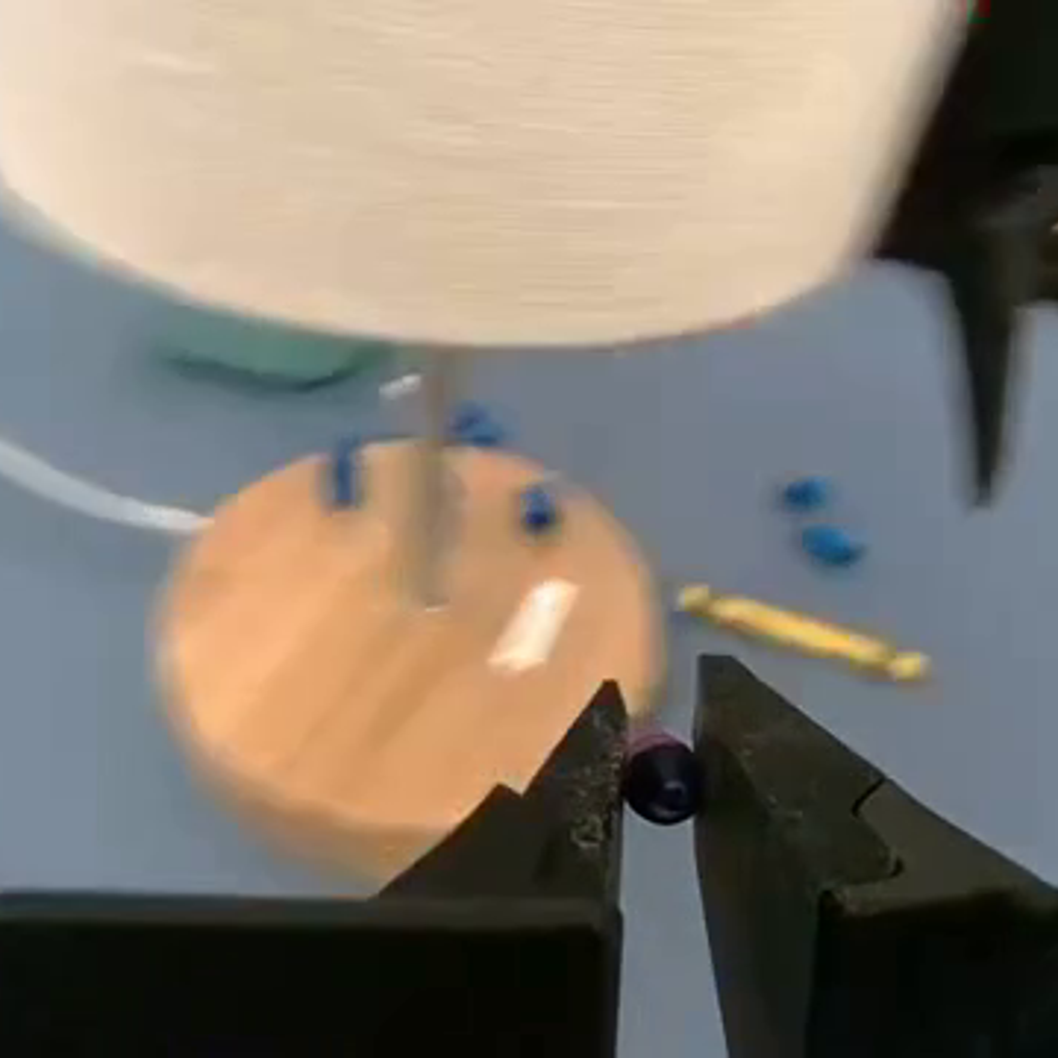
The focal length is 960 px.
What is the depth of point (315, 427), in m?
0.370
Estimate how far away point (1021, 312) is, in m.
0.235
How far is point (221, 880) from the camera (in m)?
0.242
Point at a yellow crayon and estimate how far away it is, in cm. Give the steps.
Position in the image: (803, 633)
Opposite edges: (679, 594), (925, 672)
Apparent size = sqrt((925 - 679)^2 + (672 - 594)^2) = 258 px
Real size: about 8.5 cm
Distance = focal length * real size / apparent size = 960 * 8.5 / 258 = 31.6 cm
